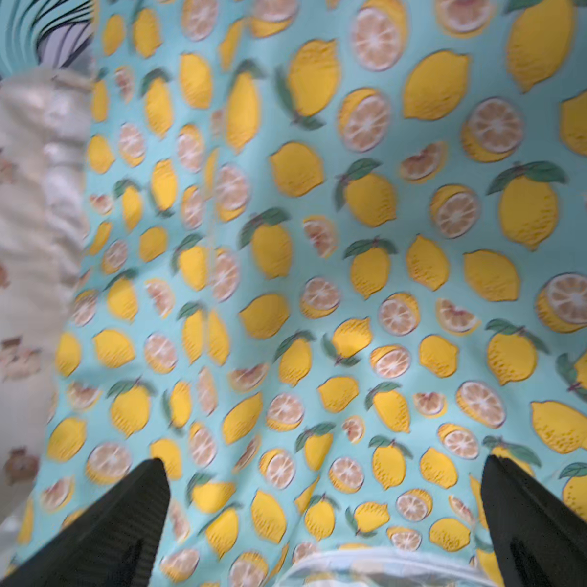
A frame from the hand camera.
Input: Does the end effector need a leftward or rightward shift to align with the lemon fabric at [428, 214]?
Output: right
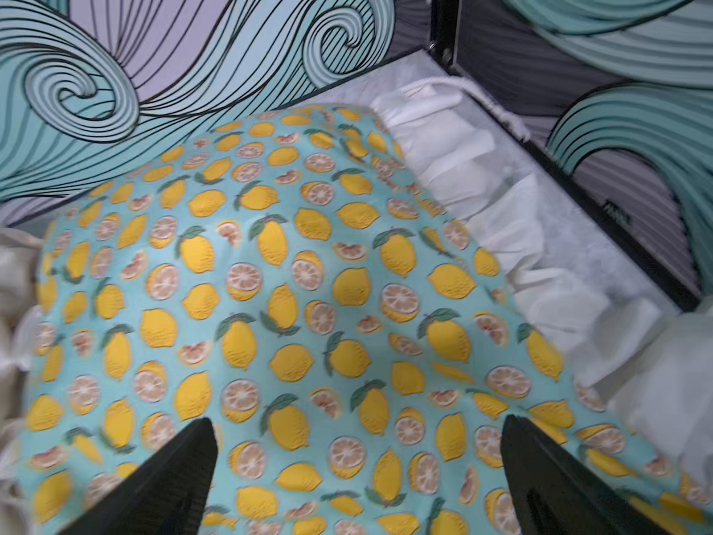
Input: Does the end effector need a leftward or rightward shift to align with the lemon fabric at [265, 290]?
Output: left
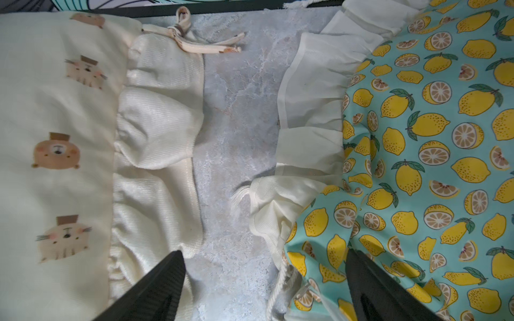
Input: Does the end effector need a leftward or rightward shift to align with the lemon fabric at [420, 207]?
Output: right
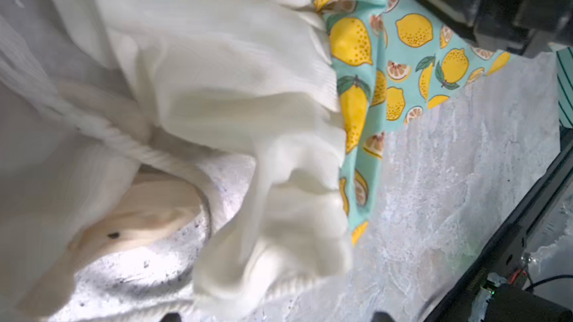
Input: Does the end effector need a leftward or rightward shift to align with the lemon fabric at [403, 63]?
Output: right
